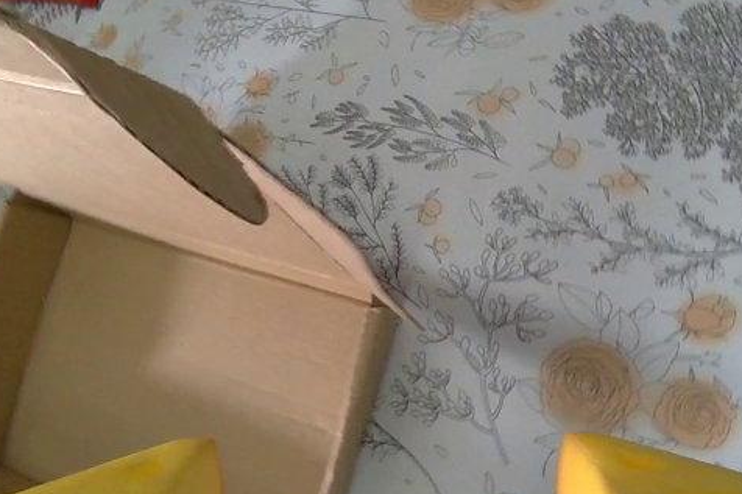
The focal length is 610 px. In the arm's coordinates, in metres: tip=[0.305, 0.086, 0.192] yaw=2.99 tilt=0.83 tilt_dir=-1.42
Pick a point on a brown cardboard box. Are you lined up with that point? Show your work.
Brown cardboard box: pixel (139, 318)
Going straight down, the gripper lands at: (518, 453)
Offset right in the picture ≈ -0.192 m
Offset up in the picture ≈ 0.069 m
Picture right, in the arm's axes = (cos(yaw), sin(yaw)) = (cos(2.99), sin(2.99)) = (-0.989, 0.151)
Picture up, in the arm's axes = (-sin(yaw), cos(yaw)) = (-0.151, -0.989)
Move = offset right · picture right + offset up · picture up = -0.192 · (-0.989, 0.151) + 0.069 · (-0.151, -0.989) = (0.179, -0.097) m
Target = tip + move = (0.305, 0.086) + (0.179, -0.097) = (0.484, -0.011) m
Distance to move = √(0.179² + (-0.097)²) = 0.204 m
Lined up (within 0.02 m)? 0.204 ≥ 0.02, so no
